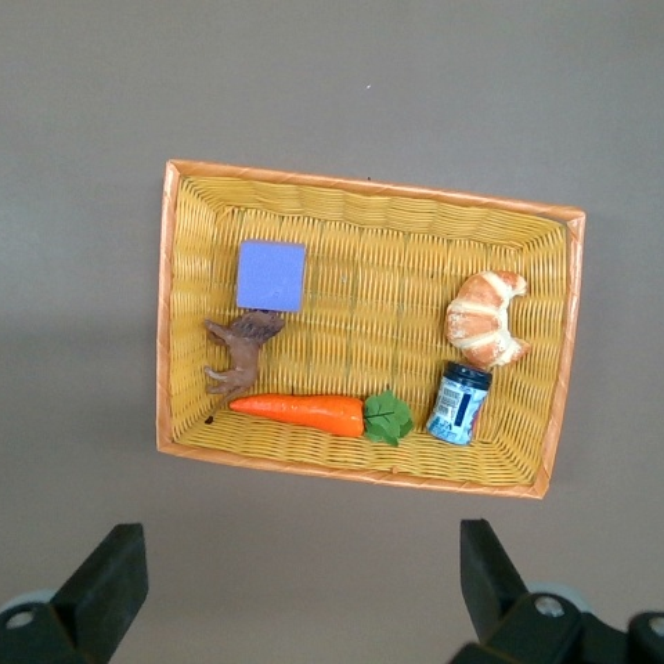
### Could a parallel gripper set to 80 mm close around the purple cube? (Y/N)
Y

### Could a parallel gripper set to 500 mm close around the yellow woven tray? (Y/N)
Y

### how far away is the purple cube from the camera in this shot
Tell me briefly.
I'd estimate 496 mm.

